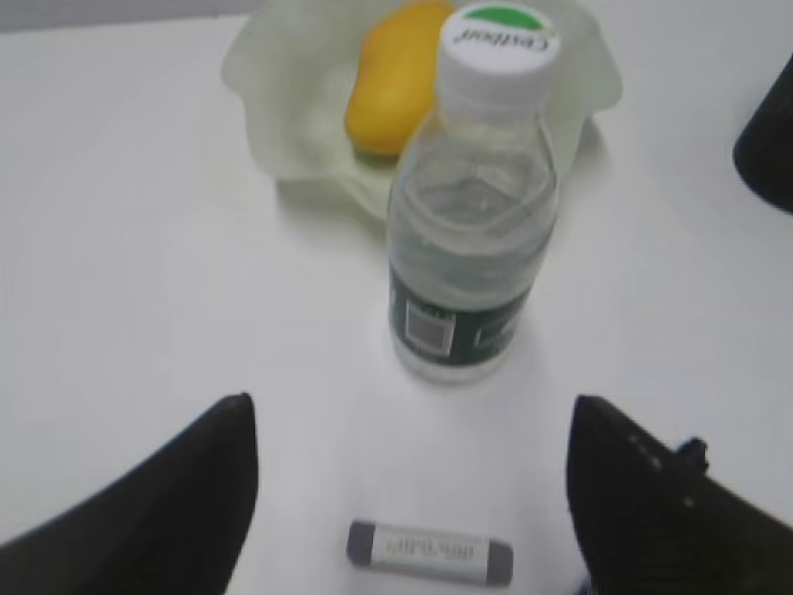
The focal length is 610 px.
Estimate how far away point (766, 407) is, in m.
0.279
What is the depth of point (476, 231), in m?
0.190
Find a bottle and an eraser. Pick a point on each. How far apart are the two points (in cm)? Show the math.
Bottle: pixel (472, 205), depth ~ 18.6 cm
Eraser: pixel (468, 558), depth ~ 23.7 cm
Difference in the image plane ~ 13.1 cm
Depth difference = 23.7 - 18.6 = 5.1 cm
Distance = sqrt(difference in the image plane**2 + depth difference**2) = sqrt(13.1**2 + 5.1**2) = 14.1 cm
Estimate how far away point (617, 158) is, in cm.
35.9
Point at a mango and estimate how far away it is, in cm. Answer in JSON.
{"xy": [392, 98], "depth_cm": 32.1}
